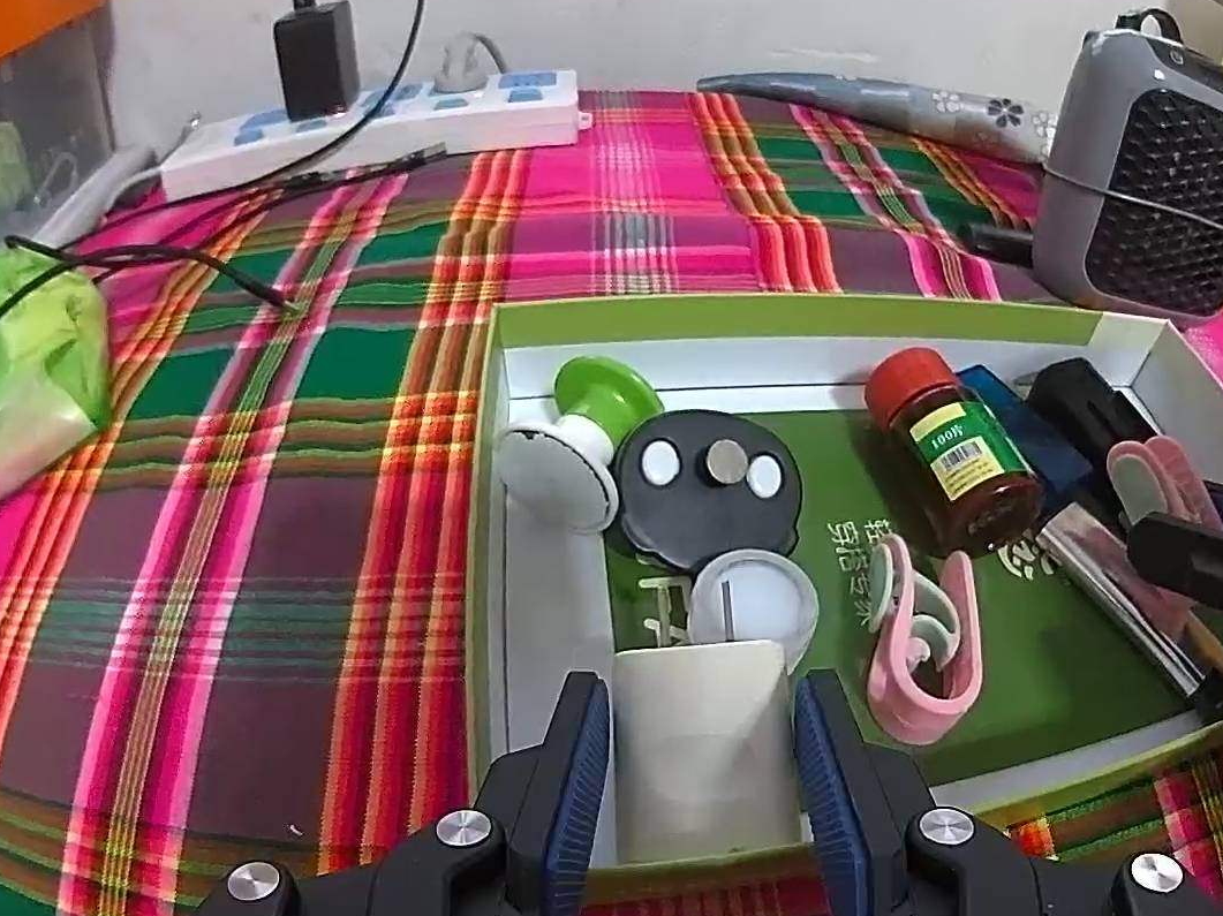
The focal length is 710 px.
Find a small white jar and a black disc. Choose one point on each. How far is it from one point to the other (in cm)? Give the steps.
Small white jar: at (756, 597), depth: about 14.6 cm
Black disc: at (710, 487), depth: about 16.4 cm
Difference across the image: about 2.5 cm
Depth difference = 16.4 - 14.6 = 1.8 cm
Distance = sqrt(difference across the image^2 + depth difference^2) = sqrt(2.5^2 + 1.8^2) = 3.1 cm
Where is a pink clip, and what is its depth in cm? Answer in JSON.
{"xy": [918, 649], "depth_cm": 14.3}
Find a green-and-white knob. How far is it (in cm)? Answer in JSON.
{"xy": [583, 430], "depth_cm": 16.3}
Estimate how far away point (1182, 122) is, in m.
0.20
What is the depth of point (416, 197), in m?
0.29
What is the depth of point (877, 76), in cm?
53.8
